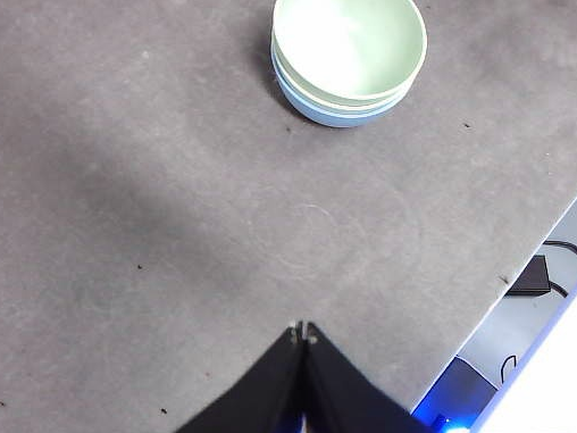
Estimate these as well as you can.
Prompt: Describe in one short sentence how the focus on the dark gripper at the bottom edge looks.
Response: The dark gripper at the bottom edge is blurry and out of focus.

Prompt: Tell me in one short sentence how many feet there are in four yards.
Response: There are 12 feet in four yards.

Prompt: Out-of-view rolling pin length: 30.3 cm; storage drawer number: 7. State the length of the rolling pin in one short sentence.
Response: The rolling pin is 30.3 cm long.

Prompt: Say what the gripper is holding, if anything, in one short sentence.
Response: The gripper isn't holding anything.

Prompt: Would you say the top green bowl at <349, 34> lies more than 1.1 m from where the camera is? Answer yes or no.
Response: No

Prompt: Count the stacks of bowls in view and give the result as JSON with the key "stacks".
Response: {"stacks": 1}

